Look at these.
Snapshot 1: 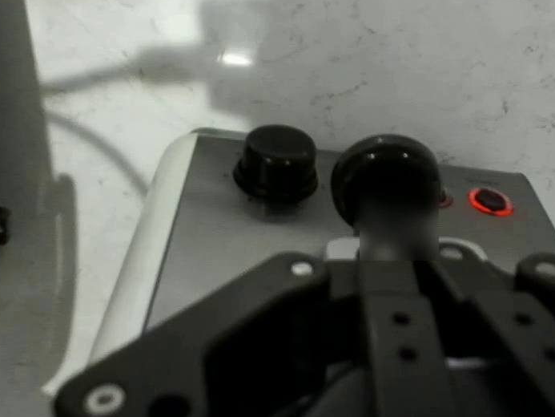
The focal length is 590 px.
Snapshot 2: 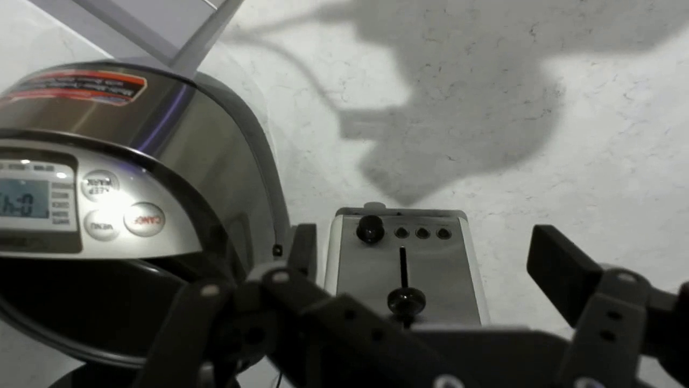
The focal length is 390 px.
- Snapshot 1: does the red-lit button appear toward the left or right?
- right
